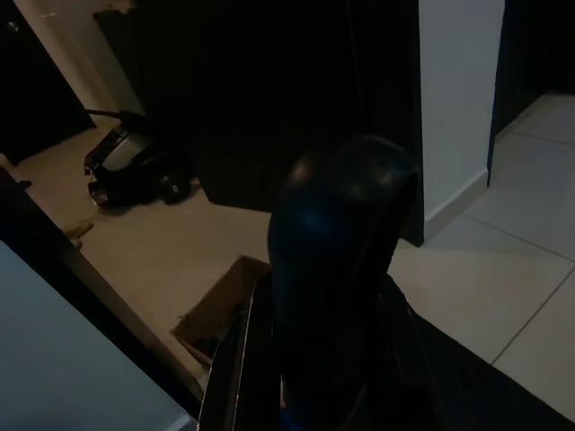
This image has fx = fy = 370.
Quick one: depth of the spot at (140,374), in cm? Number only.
70.7
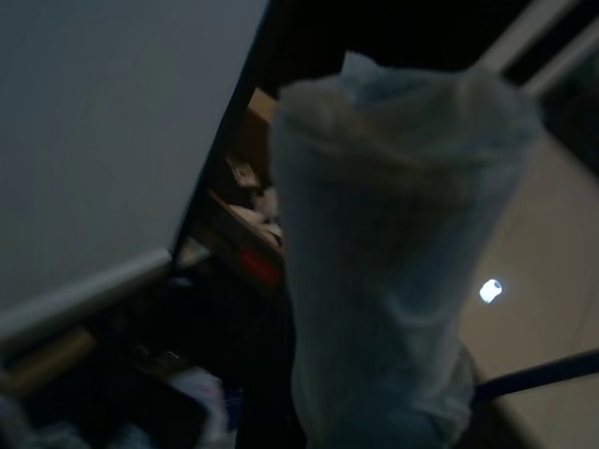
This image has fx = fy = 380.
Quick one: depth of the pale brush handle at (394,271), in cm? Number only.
7.6
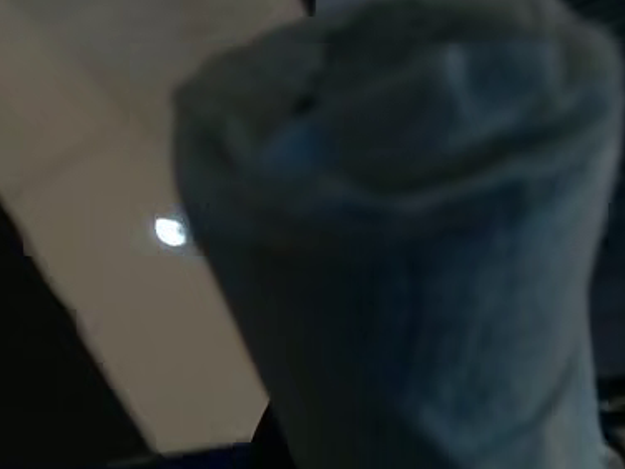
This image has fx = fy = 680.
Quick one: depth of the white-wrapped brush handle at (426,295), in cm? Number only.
6.0
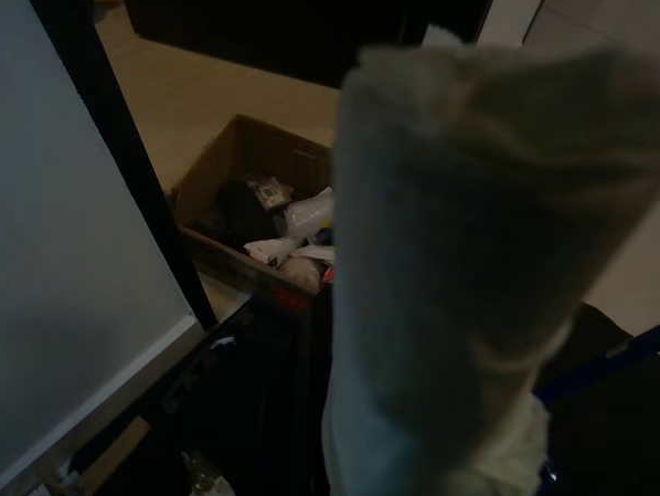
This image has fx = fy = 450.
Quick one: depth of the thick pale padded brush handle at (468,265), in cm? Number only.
7.8
